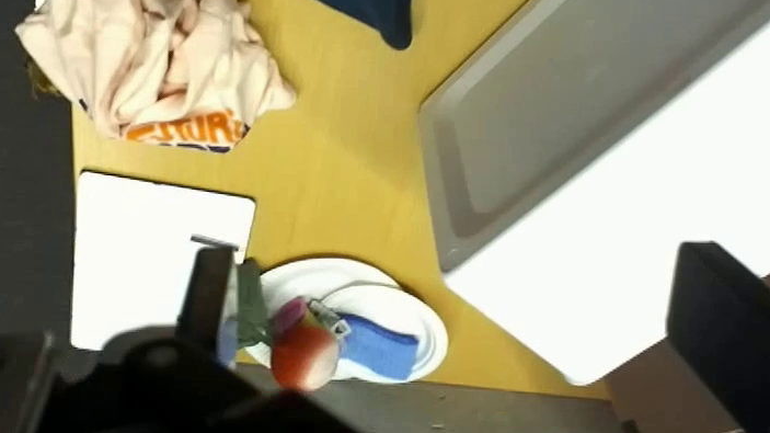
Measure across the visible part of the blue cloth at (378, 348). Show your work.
True size ≈ 10.0 cm
Edges: (346, 336), (414, 362)
Apparent size = √((414 − 346)² + (362 − 336)²) = 73 px
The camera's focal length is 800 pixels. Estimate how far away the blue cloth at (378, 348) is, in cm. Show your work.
Depth = focal length × true size / apparent size = 800 × 10.0 / 73 = 109.6 cm
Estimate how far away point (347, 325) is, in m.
1.023
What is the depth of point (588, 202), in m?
0.544
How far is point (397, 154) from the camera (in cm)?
86.8
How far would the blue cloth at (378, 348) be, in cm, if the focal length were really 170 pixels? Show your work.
Depth = focal length × true size / apparent size = 170 × 10.0 / 73 = 23.3 cm
